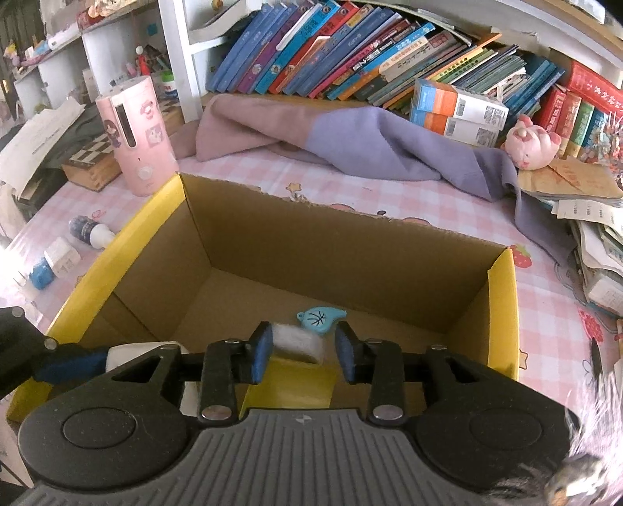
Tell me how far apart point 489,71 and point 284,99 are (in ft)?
1.20

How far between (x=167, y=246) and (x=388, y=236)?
0.529 ft

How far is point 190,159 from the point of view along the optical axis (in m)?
0.43

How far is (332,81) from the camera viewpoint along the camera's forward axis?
17.33 inches

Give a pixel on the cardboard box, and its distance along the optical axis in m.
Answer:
(350, 249), 0.193 m

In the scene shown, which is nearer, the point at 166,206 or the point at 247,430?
the point at 247,430

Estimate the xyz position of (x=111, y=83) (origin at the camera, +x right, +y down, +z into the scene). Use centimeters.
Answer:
(-56.6, -52.6, 60.8)

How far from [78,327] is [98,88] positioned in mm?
836

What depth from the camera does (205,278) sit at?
0.28 metres

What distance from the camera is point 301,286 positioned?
25.3cm

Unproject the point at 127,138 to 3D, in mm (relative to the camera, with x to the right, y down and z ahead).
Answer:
(-224, -156, 303)

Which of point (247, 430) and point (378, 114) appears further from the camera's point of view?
point (378, 114)

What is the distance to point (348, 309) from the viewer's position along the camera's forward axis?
0.829 ft

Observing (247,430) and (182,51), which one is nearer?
(247,430)

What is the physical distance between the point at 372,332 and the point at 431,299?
0.06m

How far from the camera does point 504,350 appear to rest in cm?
11.3

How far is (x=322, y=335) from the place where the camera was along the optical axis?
23.0 cm

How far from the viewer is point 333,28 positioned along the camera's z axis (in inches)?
14.32
